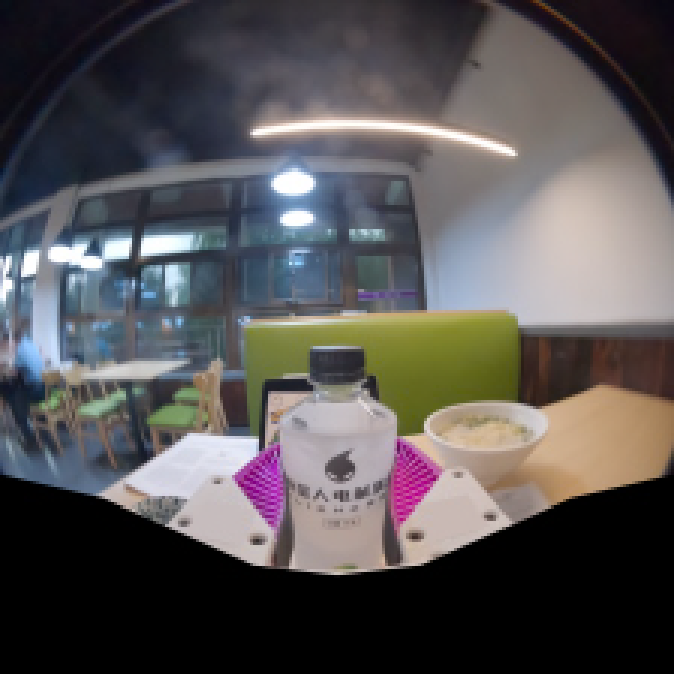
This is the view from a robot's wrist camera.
How much distance separates the camera from the surface at (x=443, y=260)? 2.40 meters.
Depth to the white bowl, please. Don't guess: give "null" if it isn't shown. 0.34 meters.
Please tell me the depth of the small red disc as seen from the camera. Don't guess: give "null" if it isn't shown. null
